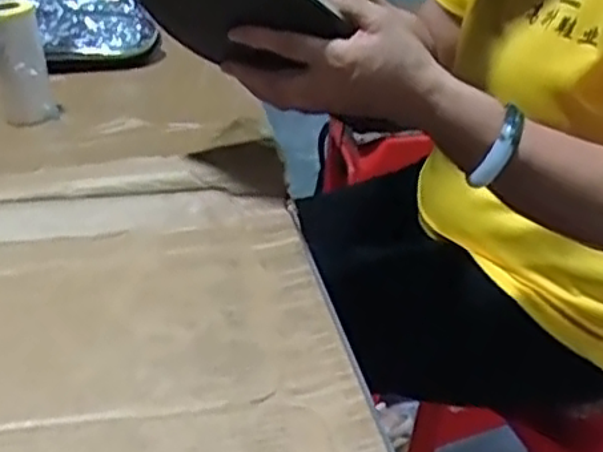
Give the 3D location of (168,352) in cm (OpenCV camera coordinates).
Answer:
(-8.1, 7.7, 47.1)

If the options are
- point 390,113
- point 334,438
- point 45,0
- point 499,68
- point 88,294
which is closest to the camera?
point 334,438

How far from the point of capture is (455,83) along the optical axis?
1.951 feet

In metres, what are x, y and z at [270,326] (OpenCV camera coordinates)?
(-0.020, 0.064, 0.496)

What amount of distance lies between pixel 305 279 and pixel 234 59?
18.3 centimetres

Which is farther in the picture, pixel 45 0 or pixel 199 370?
pixel 45 0

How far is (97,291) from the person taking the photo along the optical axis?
51.9 centimetres

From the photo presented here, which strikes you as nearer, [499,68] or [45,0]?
[499,68]

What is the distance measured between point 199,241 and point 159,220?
0.048 m

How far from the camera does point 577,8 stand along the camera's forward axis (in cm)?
65.4

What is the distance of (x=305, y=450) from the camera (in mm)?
407

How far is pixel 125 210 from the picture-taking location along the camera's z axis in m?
0.607

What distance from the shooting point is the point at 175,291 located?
1.706 feet

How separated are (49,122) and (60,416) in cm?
37.6

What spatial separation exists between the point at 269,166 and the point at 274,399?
0.828 feet

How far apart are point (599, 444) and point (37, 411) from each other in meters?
0.604

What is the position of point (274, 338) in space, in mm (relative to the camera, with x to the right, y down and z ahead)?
(-17, 70, 487)

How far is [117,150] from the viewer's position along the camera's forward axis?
26.49 inches

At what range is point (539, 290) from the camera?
2.398ft

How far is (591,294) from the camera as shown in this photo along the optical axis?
2.359ft

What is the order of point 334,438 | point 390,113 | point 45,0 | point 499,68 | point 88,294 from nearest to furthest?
point 334,438 → point 88,294 → point 390,113 → point 499,68 → point 45,0

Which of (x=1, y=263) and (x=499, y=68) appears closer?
(x=1, y=263)

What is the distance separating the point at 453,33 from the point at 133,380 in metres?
0.578
